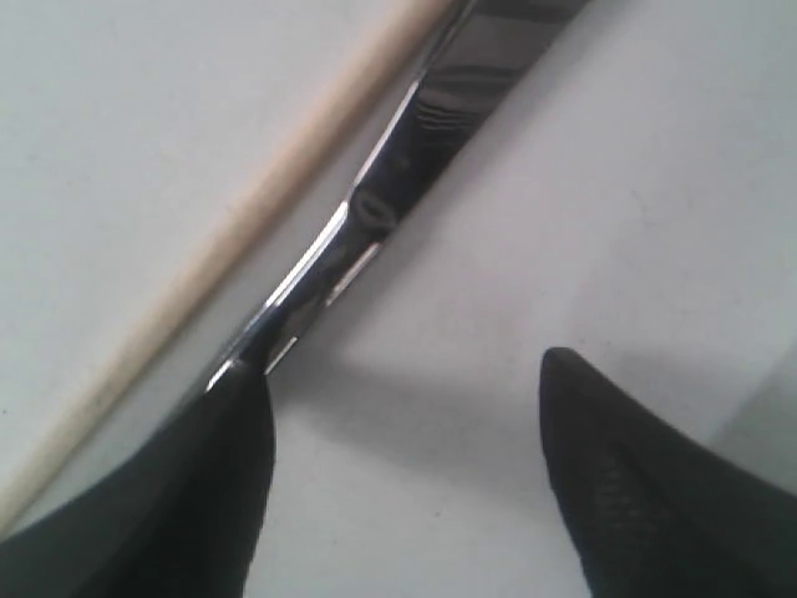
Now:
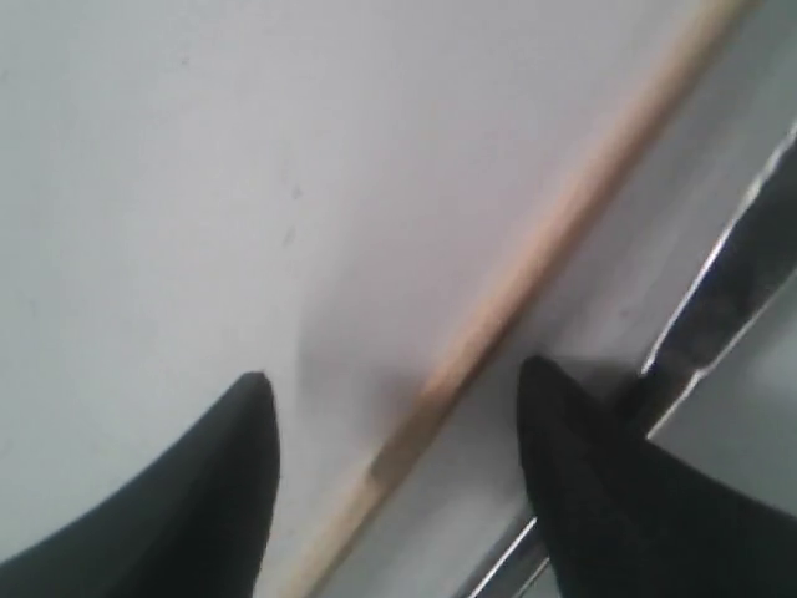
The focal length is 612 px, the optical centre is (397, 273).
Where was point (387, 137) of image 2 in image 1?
out of view
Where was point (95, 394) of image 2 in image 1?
out of view
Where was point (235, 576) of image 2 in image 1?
on the gripper
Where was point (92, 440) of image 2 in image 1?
out of view
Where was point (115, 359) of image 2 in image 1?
out of view
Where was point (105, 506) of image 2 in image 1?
on the gripper
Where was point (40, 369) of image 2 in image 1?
out of view
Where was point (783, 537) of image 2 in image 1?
on the gripper
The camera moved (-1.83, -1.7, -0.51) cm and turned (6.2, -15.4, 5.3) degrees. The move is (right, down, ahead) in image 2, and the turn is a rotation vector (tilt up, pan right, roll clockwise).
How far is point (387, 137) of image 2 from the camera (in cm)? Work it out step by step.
Same point in image 1: out of view, so can't triangulate
Depth by eye ≈ 12.1 cm
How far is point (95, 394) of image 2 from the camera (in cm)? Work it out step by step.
Same point in image 1: out of view, so can't triangulate
Depth by eye ≈ 15.2 cm
